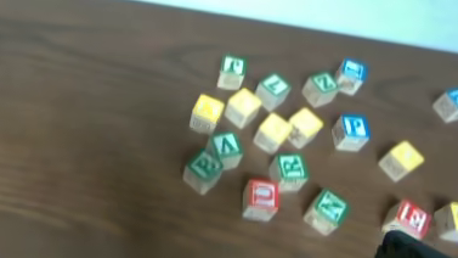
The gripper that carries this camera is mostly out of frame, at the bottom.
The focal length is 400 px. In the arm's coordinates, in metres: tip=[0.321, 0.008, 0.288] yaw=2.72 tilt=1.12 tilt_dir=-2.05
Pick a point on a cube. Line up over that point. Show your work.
Cube: at (457, 218)
Going straight down, the gripper lands: below the image
Gap right in the image ≈ 0.323 m
Gap up in the image ≈ 0.136 m
Image right, in the arm's axes = (cos(yaw), sin(yaw)) = (cos(2.72), sin(2.72)) = (-0.912, 0.409)
Image up, in the arm's axes = (-sin(yaw), cos(yaw)) = (-0.409, -0.912)
Move = gap right × image right + gap up × image up = 0.323 × (-0.912, 0.409) + 0.136 × (-0.409, -0.912) = (-0.350, 0.008) m
Target = tip + move = (0.321, 0.008) + (-0.350, 0.008) = (-0.029, 0.016) m
Distance to move = √((-0.350)² + 0.008²) = 0.350 m
Lined up before the move (within 0.02 m)? 0.350 ≥ 0.02, so no
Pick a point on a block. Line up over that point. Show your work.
Block: at (260, 192)
Going straight down, the gripper lands: below the image
Gap right in the image ≈ 0.112 m
Gap up in the image ≈ 0.152 m
Image right, in the arm's axes = (cos(yaw), sin(yaw)) = (cos(2.72), sin(2.72)) = (-0.912, 0.409)
Image up, in the arm's axes = (-sin(yaw), cos(yaw)) = (-0.409, -0.912)
Move = gap right × image right + gap up × image up = 0.112 × (-0.912, 0.409) + 0.152 × (-0.409, -0.912) = (-0.164, -0.093) m
Target = tip + move = (0.321, 0.008) + (-0.164, -0.093) = (0.157, -0.085) m
Distance to move = √((-0.164)² + (-0.093)²) = 0.189 m
Lined up before the move (within 0.02 m)? 0.189 ≥ 0.02, so no
